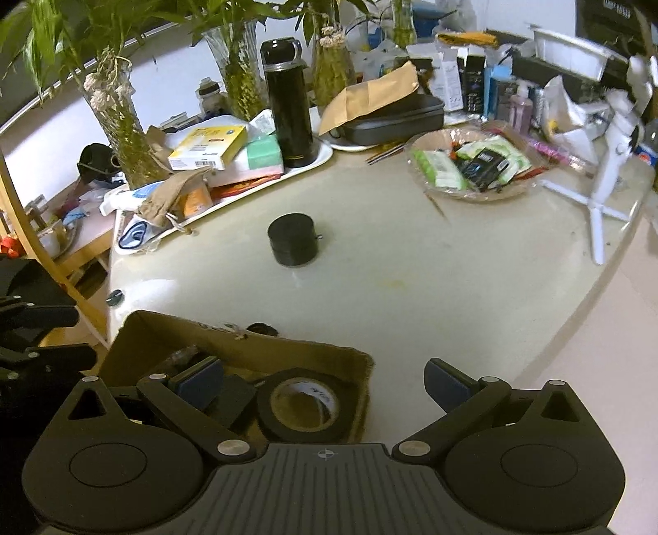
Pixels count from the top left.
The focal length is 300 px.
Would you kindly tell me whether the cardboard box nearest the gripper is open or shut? The cardboard box is open at the top.
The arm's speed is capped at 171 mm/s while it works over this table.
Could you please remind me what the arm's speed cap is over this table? The arm's speed is capped at 171 mm/s.
The black tape roll seen at (304, 405) to the cardboard box seen at (288, 350), how far? Tell me briefly. Somewhere around 50mm.
When you look at this picture and think about how far things are from the camera, which would you say is nearer, point (171, 519) or the black tape roll seen at (304, 405)? Tell me briefly. Going with point (171, 519).
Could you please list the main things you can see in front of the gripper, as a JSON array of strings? ["open cardboard box", "roll of black tape", "black cylindrical object", "black bottle", "white tray", "yellow and white carton", "glass vases with plants", "black case", "bowl of packets", "white tripod stand", "white basin"]
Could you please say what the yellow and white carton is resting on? The yellow and white carton is among other items on the white tray.
